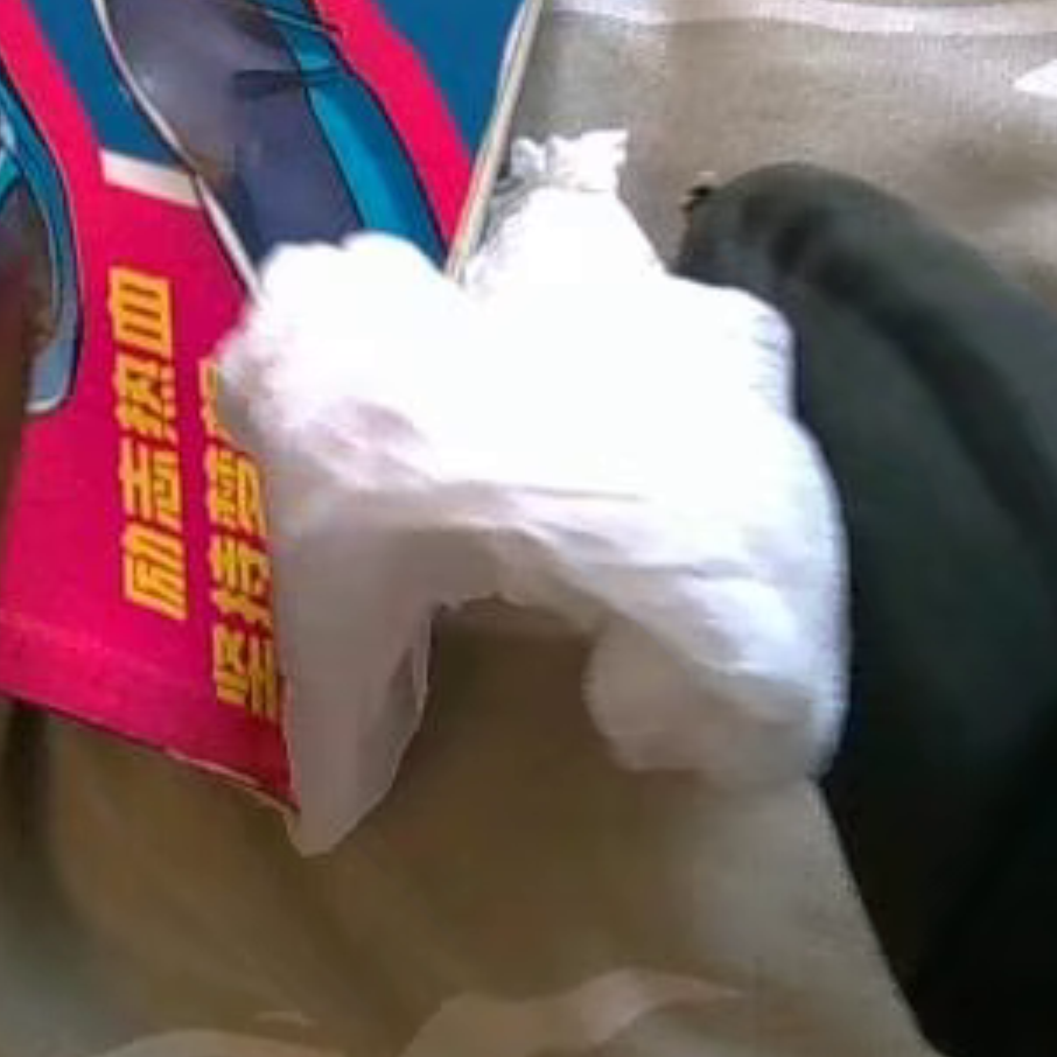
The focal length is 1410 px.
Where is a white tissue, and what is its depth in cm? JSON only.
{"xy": [530, 477], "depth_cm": 7.0}
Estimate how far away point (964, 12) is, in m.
0.116
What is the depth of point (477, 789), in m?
0.126
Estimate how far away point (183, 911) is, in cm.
13.7
